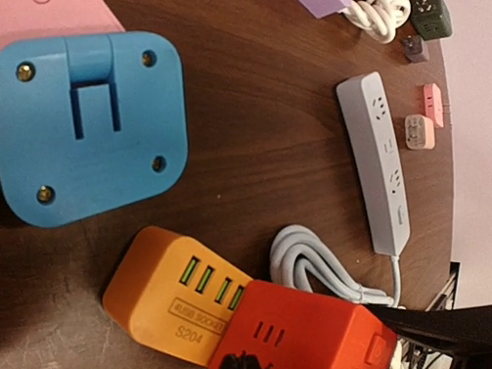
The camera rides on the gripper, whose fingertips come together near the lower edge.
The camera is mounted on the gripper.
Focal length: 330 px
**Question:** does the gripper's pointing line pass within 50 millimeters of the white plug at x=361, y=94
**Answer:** No

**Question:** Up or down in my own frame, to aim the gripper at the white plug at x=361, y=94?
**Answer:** up

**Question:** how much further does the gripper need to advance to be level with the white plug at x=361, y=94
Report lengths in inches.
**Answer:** 7.5

